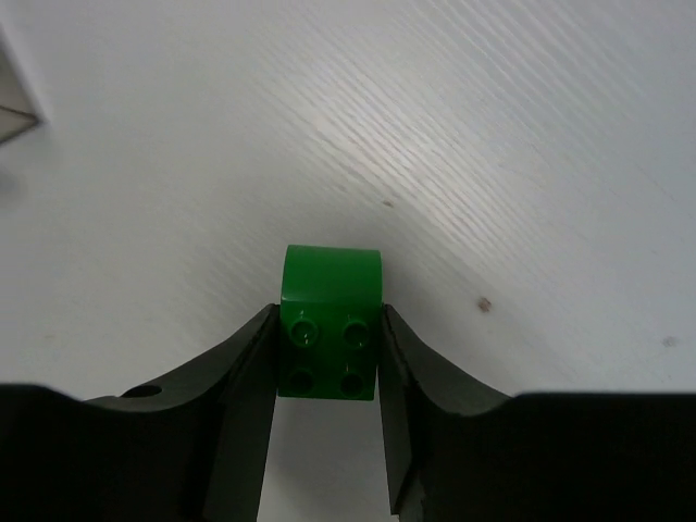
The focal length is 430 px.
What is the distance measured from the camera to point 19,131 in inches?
6.90

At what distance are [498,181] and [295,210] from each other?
8.0 cm

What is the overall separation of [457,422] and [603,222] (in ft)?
0.50

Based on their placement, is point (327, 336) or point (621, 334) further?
point (621, 334)

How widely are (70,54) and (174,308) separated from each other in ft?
0.36

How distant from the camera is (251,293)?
6.93 inches

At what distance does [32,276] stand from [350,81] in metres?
0.16

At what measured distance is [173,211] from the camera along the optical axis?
175 mm

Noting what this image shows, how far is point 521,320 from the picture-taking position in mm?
169

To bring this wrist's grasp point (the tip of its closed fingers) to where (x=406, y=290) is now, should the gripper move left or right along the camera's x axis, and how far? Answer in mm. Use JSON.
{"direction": "right", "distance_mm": 29}

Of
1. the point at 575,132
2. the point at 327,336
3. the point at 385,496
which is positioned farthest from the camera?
the point at 385,496

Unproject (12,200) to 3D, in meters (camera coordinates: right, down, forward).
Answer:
(-0.143, -0.029, 0.180)

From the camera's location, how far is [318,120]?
166 mm

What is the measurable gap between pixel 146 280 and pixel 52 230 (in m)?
0.05

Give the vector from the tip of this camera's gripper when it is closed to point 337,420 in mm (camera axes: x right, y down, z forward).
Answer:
(2, 48, 30)

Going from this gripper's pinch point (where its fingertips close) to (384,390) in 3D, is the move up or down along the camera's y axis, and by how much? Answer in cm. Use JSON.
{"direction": "down", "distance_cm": 1.7}

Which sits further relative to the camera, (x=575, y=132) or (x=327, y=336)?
(x=575, y=132)

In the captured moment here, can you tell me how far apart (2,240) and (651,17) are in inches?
10.76

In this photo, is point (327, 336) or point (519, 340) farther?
point (519, 340)

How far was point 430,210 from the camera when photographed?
0.17 meters

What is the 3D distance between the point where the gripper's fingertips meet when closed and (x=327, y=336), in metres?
0.01

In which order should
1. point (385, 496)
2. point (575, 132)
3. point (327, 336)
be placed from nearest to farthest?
1. point (327, 336)
2. point (575, 132)
3. point (385, 496)

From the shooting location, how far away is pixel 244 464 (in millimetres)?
91

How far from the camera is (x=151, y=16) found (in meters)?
0.17

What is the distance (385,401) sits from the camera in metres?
0.12

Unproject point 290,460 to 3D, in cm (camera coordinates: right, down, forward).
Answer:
(-2.5, 8.3, 18.3)

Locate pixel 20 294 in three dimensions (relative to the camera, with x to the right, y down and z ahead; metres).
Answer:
(-0.144, 0.012, 0.184)
